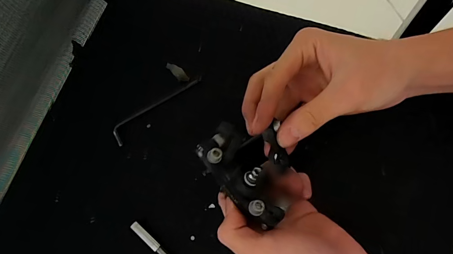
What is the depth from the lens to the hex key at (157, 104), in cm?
32.3
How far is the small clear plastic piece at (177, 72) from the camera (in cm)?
33.0
